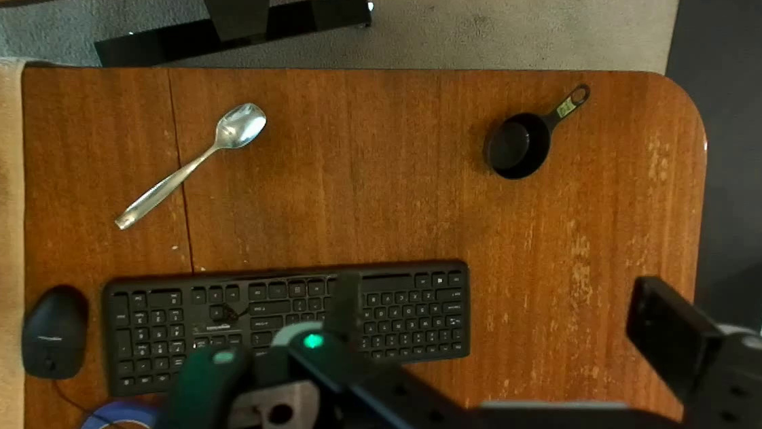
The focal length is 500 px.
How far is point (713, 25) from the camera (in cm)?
154.7
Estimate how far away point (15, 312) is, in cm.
55.1
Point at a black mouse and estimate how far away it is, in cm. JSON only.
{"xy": [55, 331], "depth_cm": 54.2}
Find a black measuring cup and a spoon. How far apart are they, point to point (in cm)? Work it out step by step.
Black measuring cup: pixel (517, 147), depth ≈ 67.5 cm
Spoon: pixel (199, 160), depth ≈ 57.1 cm
Offset across the image ≈ 39.1 cm
Depth offset = 67.5 - 57.1 = 10.4 cm
Distance = sqrt(offset across the image^2 + depth offset^2) = sqrt(39.1^2 + 10.4^2) = 40.5 cm
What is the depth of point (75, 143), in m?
0.54
